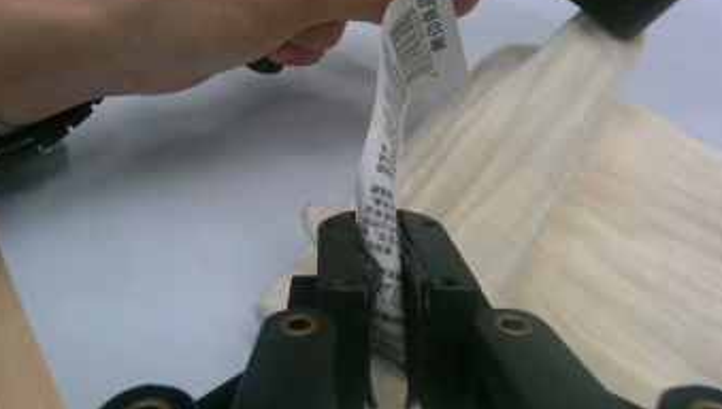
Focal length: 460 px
### the depth at the towel located at (610, 224)? Roughly is fine.
16 cm

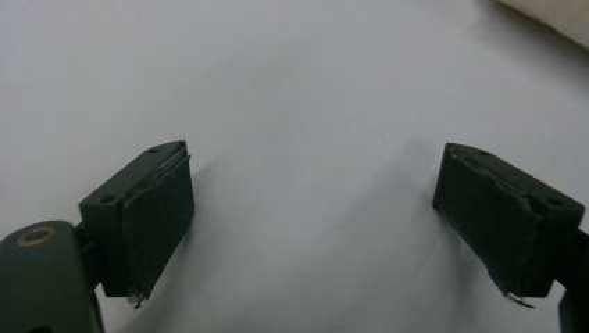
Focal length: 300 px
### the depth at the cloth located at (554, 17)? Roughly is fine.
14 cm

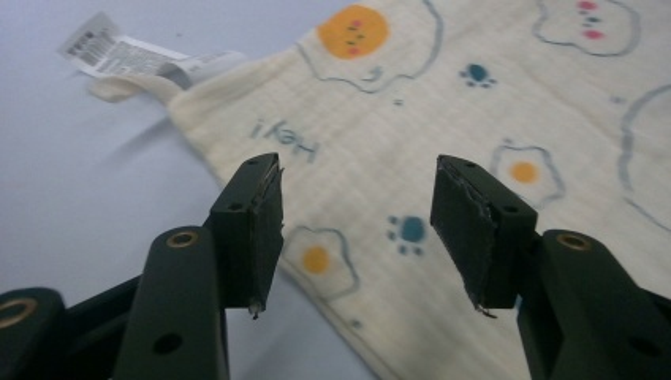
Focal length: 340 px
### the depth at the label located at (119, 54)? Roughly is fine.
18 cm

